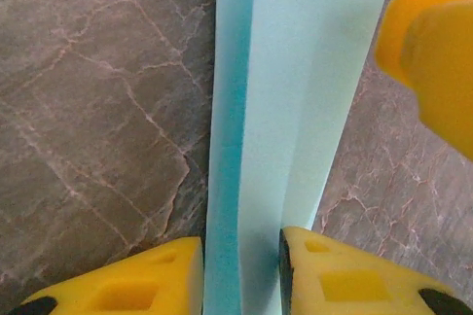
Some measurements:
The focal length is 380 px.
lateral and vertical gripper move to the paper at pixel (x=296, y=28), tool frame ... 1 cm to the right; 5 cm up.
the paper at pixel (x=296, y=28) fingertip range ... 6 cm.
